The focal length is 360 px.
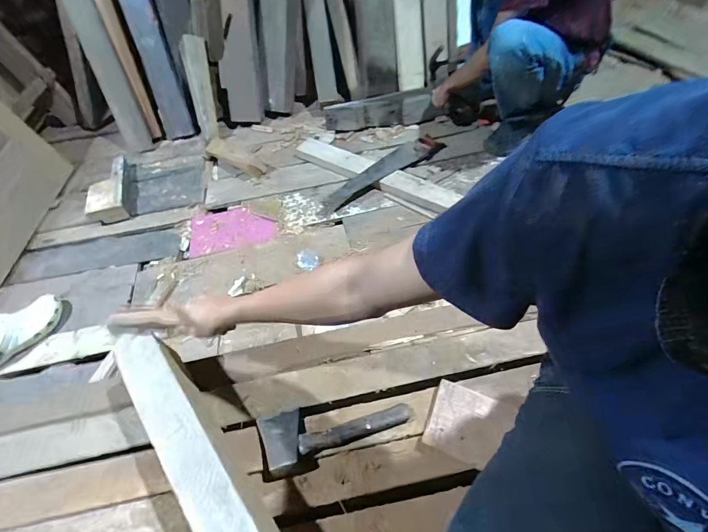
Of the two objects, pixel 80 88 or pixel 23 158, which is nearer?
pixel 23 158

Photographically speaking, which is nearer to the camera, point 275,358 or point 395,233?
point 275,358

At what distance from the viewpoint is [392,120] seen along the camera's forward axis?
1577 millimetres

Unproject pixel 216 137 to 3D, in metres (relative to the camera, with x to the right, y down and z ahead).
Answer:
(-0.620, -0.577, 1.621)

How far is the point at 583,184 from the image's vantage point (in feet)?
0.65

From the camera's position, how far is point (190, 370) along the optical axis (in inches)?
29.30

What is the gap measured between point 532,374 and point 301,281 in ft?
1.68

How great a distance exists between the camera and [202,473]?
20.73 inches

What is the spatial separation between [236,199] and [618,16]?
2068 millimetres

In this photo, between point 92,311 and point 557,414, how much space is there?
124.1 cm

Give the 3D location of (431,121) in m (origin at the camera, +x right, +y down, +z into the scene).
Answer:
(0.333, -0.620, 1.538)

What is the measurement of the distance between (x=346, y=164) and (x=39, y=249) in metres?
1.12

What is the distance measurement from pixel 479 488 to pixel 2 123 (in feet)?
6.44

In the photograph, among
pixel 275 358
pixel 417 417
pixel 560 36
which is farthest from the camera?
pixel 560 36

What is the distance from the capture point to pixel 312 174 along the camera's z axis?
1393mm

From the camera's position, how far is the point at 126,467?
648mm

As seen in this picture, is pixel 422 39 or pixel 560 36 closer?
pixel 560 36

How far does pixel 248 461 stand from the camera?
2.132 ft

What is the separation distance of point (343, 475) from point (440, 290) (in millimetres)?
465

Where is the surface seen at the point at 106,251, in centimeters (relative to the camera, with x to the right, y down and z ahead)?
(-83.2, -4.8, 120.9)

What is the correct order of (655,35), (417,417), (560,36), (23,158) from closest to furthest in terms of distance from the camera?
1. (417,417)
2. (560,36)
3. (23,158)
4. (655,35)

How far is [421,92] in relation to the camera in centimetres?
152.0

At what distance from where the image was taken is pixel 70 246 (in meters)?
1.25
